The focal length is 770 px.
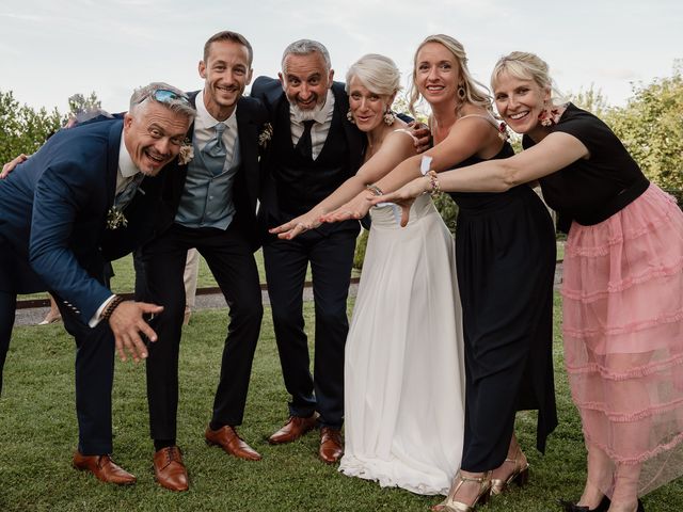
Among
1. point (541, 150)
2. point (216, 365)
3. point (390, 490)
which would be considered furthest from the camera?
point (216, 365)

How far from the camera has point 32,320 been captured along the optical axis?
968 cm

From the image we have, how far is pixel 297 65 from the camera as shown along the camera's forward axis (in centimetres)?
439

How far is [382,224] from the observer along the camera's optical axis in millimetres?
4238

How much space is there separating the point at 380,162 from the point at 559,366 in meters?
3.71

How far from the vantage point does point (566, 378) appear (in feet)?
21.2

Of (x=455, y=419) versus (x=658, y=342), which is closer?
(x=658, y=342)

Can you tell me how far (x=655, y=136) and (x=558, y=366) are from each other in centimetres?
2610

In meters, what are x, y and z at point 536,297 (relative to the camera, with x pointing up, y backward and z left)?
(-0.19, -3.65, -0.92)

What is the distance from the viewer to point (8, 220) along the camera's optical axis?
3.61 metres

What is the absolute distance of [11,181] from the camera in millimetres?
3713

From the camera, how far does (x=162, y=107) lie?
140 inches

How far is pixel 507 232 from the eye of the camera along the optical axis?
144 inches

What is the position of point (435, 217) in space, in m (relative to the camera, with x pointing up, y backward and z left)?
(0.21, -4.17, -0.51)

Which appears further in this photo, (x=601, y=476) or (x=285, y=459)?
(x=285, y=459)

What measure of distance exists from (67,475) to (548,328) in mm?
2624

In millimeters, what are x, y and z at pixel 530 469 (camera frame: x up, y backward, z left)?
(-1183, -4262, -1048)

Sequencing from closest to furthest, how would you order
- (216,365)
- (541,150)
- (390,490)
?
1. (541,150)
2. (390,490)
3. (216,365)

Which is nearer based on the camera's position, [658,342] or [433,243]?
[658,342]

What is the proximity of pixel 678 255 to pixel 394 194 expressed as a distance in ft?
4.24

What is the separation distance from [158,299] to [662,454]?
262 centimetres

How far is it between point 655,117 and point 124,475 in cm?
3172

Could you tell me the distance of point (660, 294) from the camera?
337 cm
